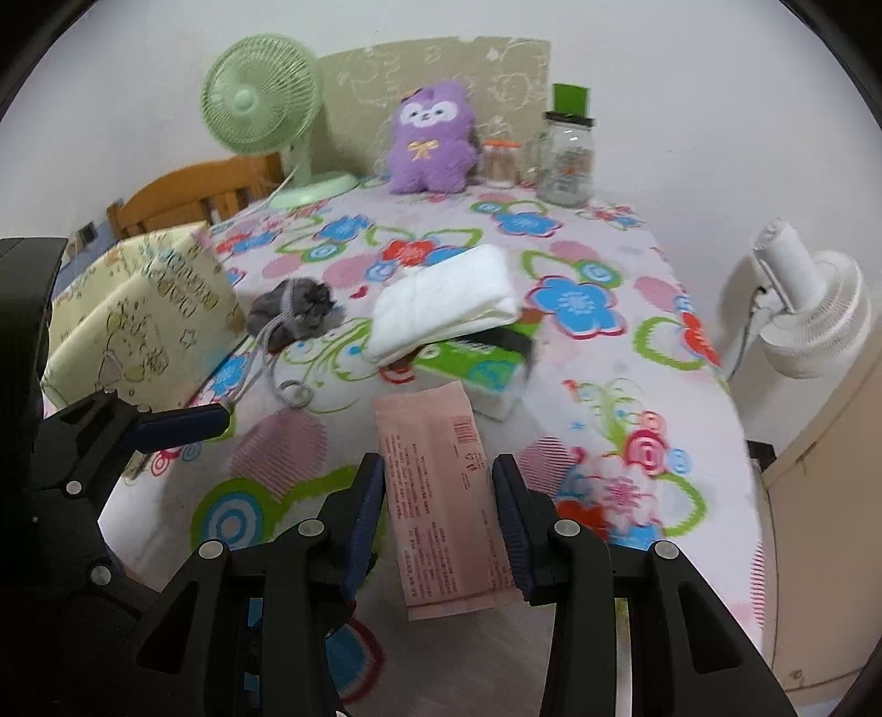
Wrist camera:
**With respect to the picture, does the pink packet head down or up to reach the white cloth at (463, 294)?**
Up

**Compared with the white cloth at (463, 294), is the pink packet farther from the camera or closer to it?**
Closer

